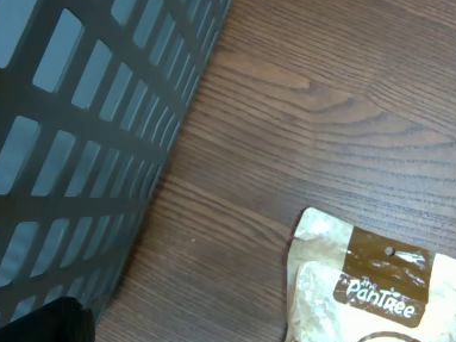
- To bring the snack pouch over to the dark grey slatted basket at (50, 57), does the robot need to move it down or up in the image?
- Up
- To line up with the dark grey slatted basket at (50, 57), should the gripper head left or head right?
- Left
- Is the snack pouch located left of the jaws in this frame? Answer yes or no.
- No
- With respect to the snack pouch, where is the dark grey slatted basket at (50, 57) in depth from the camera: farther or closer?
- Closer
